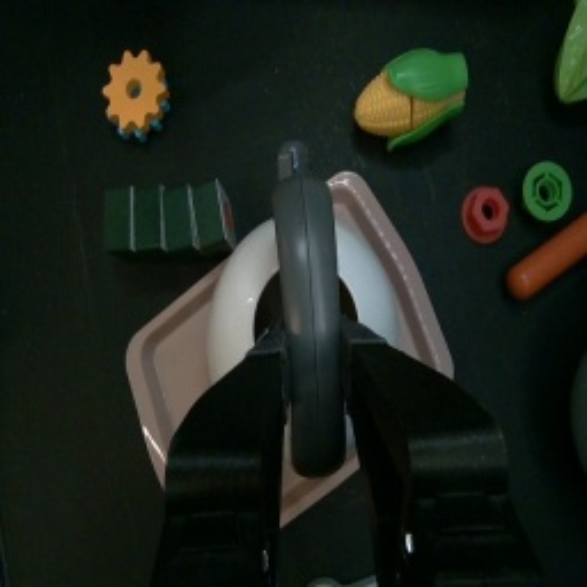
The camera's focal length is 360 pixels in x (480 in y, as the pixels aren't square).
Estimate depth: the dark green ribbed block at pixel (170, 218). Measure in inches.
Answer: About 10.6 inches from the camera.
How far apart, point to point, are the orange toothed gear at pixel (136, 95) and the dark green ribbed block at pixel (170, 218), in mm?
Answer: It comes to 108 millimetres.
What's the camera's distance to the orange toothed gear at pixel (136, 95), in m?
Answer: I'd estimate 0.312 metres.
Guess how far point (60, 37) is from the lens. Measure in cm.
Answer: Roughly 34.0 centimetres.
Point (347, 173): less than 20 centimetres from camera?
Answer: no
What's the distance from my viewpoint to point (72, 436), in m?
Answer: Estimated at 0.286 metres.
